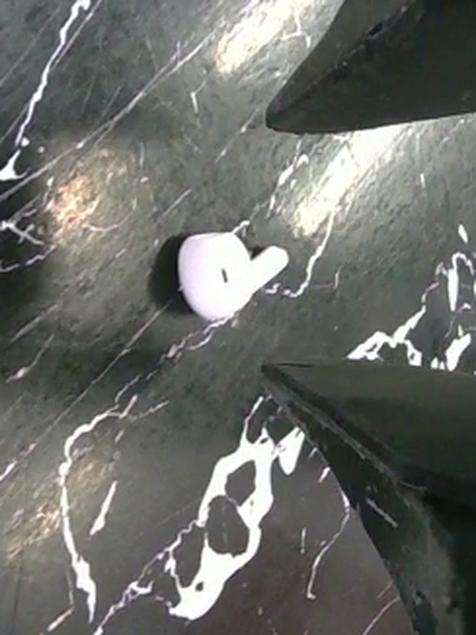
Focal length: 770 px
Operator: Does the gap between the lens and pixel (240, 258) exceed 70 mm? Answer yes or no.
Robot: yes
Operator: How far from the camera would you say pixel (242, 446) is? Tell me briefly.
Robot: Looking through the camera, pixel (242, 446) is about 180 mm away.
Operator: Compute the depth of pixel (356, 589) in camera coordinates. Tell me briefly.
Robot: Pixel (356, 589) sits 215 mm from the camera.
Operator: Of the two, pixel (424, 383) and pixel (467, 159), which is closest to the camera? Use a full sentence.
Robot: When pixel (424, 383) and pixel (467, 159) are compared by distance to the camera, the closer is pixel (424, 383).
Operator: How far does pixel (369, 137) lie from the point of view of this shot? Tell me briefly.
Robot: Along the camera's viewing axis, pixel (369, 137) is 202 mm out.
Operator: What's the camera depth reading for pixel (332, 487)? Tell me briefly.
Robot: The depth of pixel (332, 487) is 205 mm.
